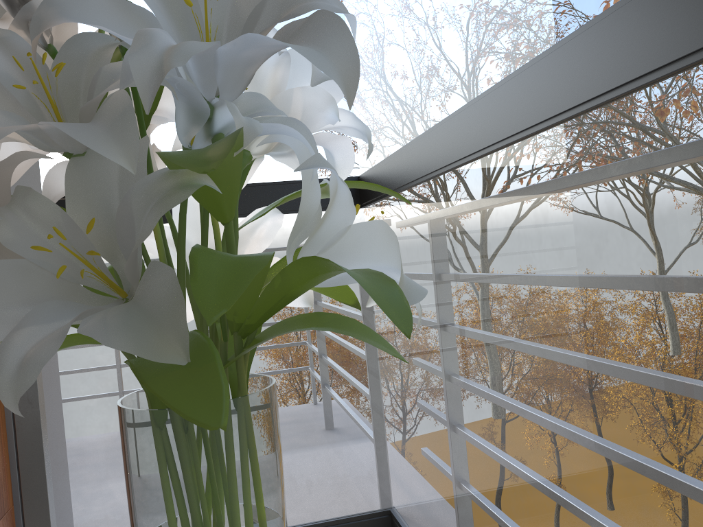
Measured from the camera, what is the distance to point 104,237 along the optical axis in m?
0.47

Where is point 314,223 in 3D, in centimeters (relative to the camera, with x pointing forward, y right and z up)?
(58, -4, 3)

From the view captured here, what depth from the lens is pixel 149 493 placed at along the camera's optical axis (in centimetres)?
50

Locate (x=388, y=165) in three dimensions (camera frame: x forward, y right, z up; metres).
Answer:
(1.47, 0.09, 0.22)

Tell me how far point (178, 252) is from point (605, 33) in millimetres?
491

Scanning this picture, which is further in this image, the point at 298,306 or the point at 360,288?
the point at 360,288

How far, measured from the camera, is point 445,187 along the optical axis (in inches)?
676

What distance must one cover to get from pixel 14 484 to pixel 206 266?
1530 mm

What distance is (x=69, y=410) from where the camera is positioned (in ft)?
11.5

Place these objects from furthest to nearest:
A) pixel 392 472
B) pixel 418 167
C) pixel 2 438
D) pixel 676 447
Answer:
1. pixel 676 447
2. pixel 392 472
3. pixel 2 438
4. pixel 418 167

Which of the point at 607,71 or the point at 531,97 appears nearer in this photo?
the point at 607,71

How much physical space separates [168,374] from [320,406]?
748cm

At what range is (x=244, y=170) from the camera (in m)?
0.64

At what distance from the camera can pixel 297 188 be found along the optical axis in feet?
5.71

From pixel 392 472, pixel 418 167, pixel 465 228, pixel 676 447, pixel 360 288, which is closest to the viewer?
pixel 418 167

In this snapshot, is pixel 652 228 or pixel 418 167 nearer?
pixel 418 167

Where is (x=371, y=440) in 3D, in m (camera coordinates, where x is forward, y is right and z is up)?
(6.72, 0.22, -2.03)

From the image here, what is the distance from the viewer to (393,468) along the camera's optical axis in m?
5.40

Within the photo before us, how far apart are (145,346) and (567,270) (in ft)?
8.05

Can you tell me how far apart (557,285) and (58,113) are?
4.46 metres

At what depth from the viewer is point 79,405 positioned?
353 cm

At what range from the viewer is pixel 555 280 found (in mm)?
4632

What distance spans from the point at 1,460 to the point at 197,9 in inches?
56.5
